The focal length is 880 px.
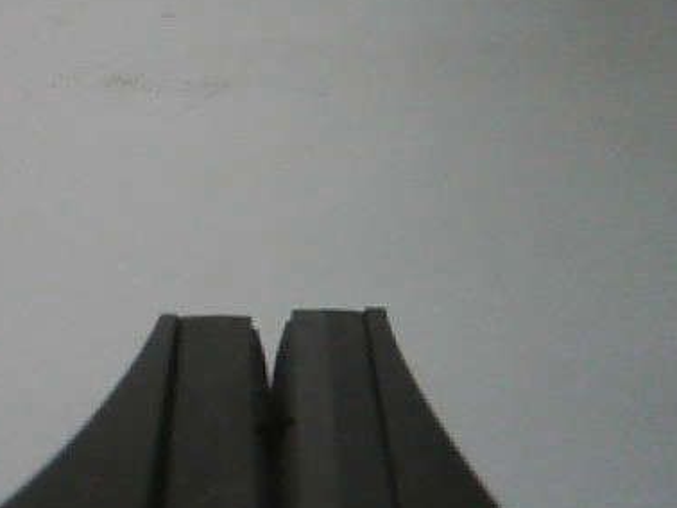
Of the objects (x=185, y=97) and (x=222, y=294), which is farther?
(x=185, y=97)

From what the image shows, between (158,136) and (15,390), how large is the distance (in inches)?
30.89

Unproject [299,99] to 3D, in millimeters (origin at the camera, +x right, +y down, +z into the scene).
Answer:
(-92, -373, 2110)

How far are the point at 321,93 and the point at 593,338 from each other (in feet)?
3.179

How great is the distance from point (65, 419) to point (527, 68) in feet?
4.773

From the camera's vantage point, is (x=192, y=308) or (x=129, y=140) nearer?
(x=192, y=308)

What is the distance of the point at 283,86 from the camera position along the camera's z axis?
2.166m

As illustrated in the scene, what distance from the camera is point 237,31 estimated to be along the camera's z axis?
2450 mm

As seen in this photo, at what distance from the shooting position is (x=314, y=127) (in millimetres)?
1992

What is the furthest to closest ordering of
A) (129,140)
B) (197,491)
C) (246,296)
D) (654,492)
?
1. (129,140)
2. (246,296)
3. (654,492)
4. (197,491)

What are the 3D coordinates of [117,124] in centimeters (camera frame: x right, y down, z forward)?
(-51.5, -30.1, 201.6)

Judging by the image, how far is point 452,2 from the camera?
2607mm

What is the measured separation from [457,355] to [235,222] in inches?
20.42

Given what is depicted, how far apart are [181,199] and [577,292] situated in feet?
2.502

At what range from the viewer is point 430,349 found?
1.419 meters

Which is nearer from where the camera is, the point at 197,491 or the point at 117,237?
the point at 197,491

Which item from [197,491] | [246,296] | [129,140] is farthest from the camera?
[129,140]

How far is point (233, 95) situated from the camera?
2132mm

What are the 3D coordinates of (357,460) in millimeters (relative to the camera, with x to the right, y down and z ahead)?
(2, 25, 115)

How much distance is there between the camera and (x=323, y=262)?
1594mm

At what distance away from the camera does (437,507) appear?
0.107m

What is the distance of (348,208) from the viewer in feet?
5.685

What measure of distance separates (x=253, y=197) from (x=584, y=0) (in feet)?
4.480
